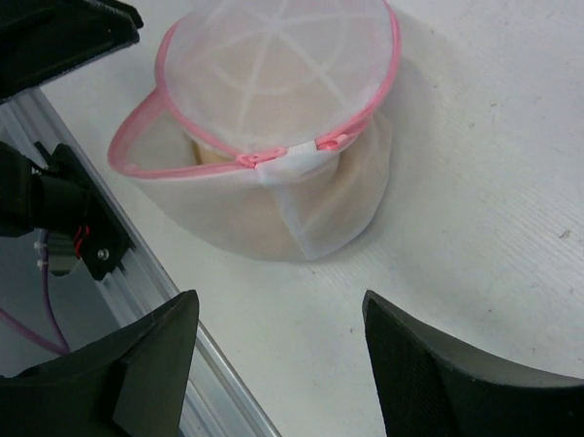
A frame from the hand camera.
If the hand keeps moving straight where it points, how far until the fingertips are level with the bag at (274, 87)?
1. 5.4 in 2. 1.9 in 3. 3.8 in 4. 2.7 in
1
